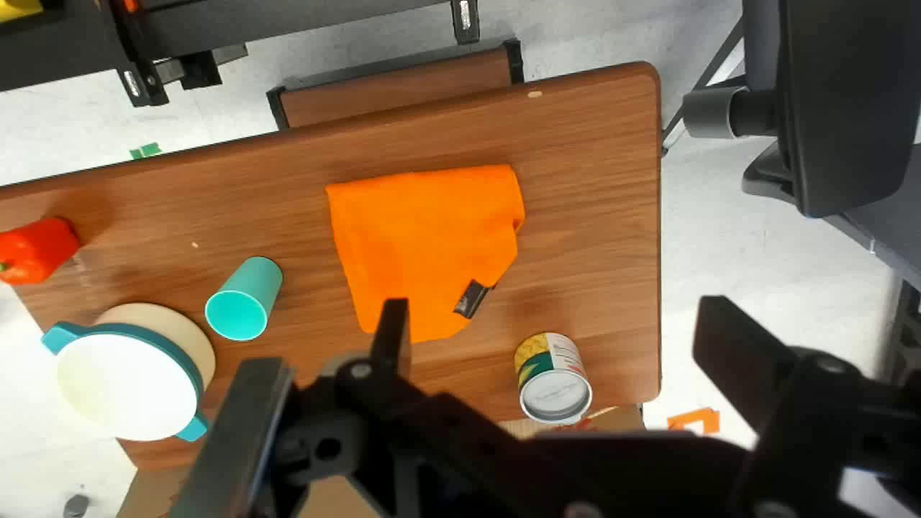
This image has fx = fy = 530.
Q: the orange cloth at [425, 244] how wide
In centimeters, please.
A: 15.7 centimeters
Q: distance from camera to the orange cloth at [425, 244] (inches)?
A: 18.1 inches
